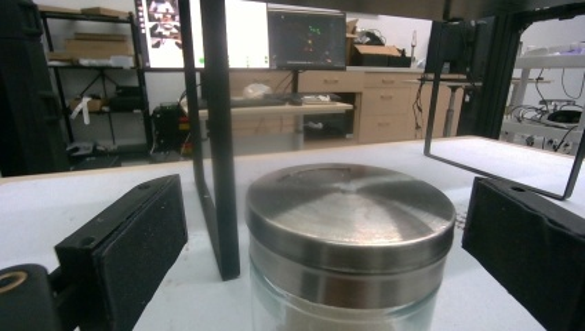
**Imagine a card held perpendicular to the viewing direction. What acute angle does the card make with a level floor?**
73°.

